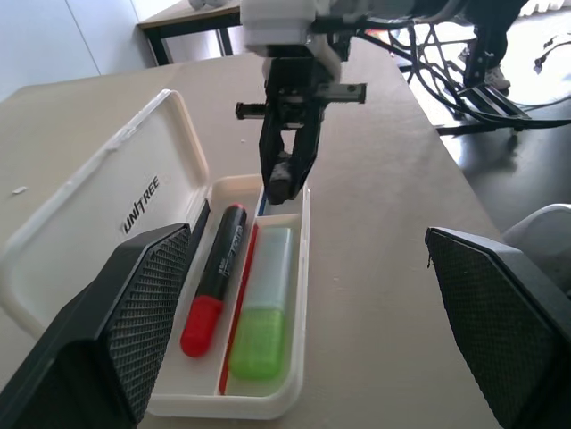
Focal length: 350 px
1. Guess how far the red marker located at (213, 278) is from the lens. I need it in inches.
roughly 8.8 in
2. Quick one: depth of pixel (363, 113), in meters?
roughly 0.418 m
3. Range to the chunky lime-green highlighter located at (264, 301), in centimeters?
roughly 20.7 cm
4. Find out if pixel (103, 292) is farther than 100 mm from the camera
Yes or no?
no
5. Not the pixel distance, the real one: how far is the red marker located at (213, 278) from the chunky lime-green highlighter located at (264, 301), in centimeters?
roughly 3.9 cm
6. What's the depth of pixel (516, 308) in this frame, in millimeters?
roughly 64 mm
